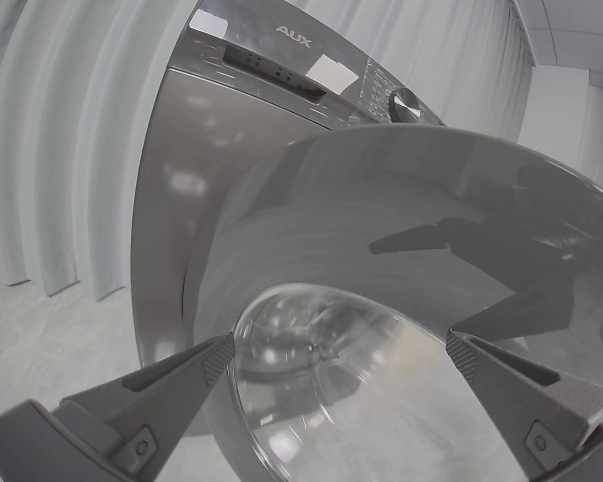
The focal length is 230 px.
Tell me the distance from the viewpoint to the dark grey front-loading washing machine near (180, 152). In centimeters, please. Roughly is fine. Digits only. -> 21
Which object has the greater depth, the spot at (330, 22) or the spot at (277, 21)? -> spot at (330, 22)
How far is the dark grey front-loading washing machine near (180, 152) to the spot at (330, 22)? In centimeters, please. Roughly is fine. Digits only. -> 83
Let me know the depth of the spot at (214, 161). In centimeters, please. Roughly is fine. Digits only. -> 23
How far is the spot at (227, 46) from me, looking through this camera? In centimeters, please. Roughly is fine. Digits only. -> 17
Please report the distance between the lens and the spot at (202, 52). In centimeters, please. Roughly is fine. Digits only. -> 17
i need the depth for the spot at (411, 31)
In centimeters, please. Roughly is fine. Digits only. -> 71
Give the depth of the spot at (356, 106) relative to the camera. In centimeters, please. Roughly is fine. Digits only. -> 25
